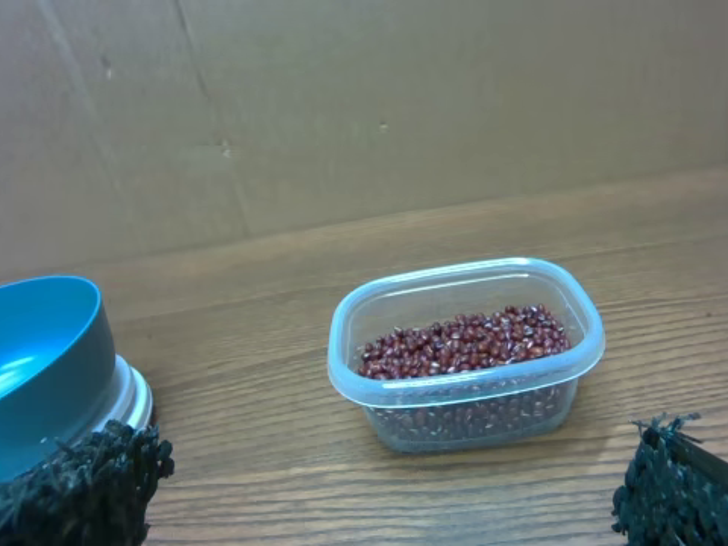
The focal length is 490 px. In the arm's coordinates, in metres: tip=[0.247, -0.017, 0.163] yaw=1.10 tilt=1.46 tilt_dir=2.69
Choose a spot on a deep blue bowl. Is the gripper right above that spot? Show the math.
Deep blue bowl: pixel (15, 349)
Where the gripper would land: below the picture
Error right in the picture ≈ -0.314 m
Error up in the picture ≈ 0.220 m
Picture right, in the arm's axes = (cos(yaw), sin(yaw)) = (cos(1.10), sin(1.10)) = (0.454, 0.891)
Picture up, in the arm's axes = (-sin(yaw), cos(yaw)) = (-0.891, 0.454)
Move = error right · picture right + error up · picture up = -0.314 · (0.454, 0.891) + 0.220 · (-0.891, 0.454) = (-0.339, -0.180) m
Goal = tip + move = (0.247, -0.017) + (-0.339, -0.180) = (-0.092, -0.197) m
Distance to move = √((-0.339)² + (-0.180)²) = 0.384 m
Lined up (within 0.02 m)? 0.384 ≥ 0.02, so no
